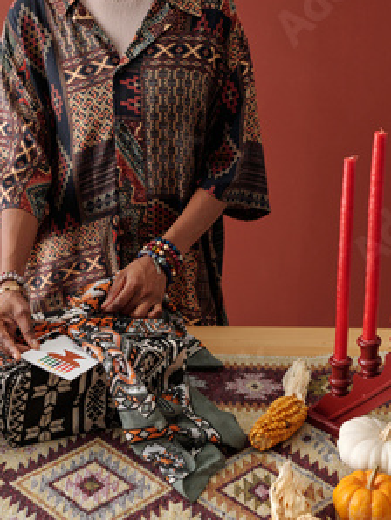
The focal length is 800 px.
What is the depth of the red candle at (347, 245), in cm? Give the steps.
Edges: (349, 156), (339, 361)
True span ≈ 26.7 cm
Apparent span = √((349 − 339)² + (361 − 156)²) = 205 px
Depth = focal length × true span / apparent span = 800 × 26.7 / 205 = 104.2 cm
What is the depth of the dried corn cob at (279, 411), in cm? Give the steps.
Edges: (307, 364), (254, 448)
True span ≈ 13.4 cm
Apparent span = √((307 − 254)² + (448 − 364)²) = 99 px
Depth = focal length × true span / apparent span = 800 × 13.4 / 99 = 108.3 cm
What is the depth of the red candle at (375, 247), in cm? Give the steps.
Edges: (379, 130), (368, 340)
True span ≈ 25.9 cm
Apparent span = √((379 − 368)² + (340 − 130)²) = 210 px
Depth = focal length × true span / apparent span = 800 × 25.9 / 210 = 98.7 cm
